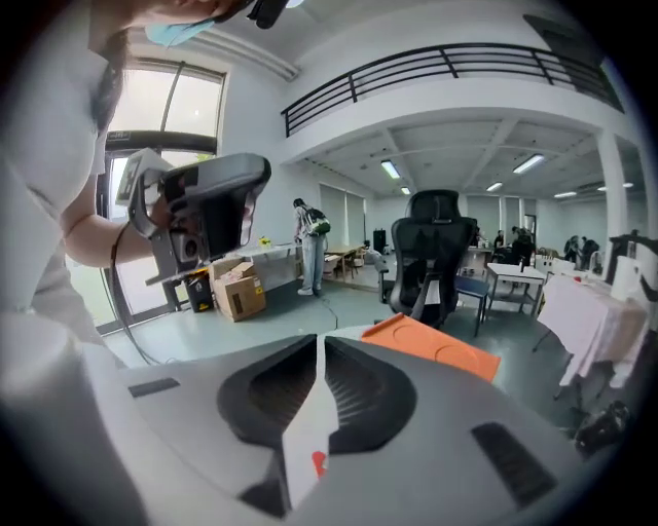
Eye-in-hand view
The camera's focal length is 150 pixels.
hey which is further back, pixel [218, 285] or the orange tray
pixel [218, 285]
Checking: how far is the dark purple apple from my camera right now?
I can't answer that: there isn't a dark purple apple in the photo.
